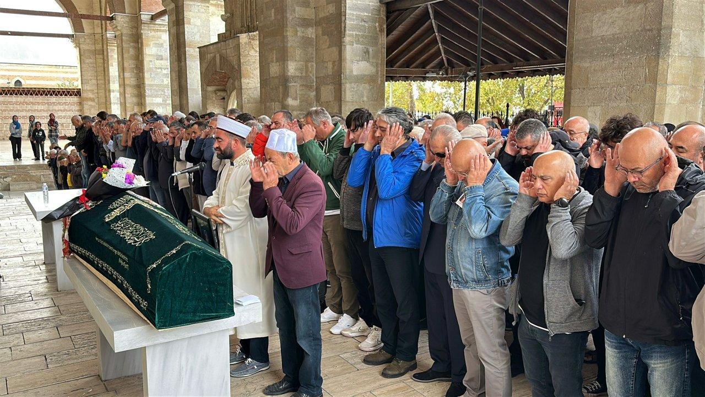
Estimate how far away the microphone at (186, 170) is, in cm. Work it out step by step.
Edge pixels: (171, 174), (206, 164)
Physical size across the view: about 33.0 cm
Size in pixels = sqrt((206 - 171)^2 + (174 - 164)^2) = 36 px
Focal length: about 550 px
Depth = focal length * physical size / size in pixels = 550 * 33.0 / 36 = 504.2 cm
